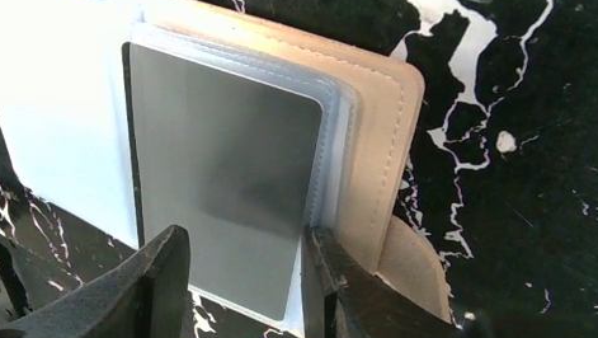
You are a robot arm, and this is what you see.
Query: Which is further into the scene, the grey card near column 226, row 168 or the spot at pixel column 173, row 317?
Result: the grey card near column 226, row 168
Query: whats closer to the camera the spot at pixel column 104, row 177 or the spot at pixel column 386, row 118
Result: the spot at pixel column 386, row 118
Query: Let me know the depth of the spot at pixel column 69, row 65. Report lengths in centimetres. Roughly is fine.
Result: roughly 17 centimetres
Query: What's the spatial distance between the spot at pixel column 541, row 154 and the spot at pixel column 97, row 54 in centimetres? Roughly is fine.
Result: roughly 12 centimetres
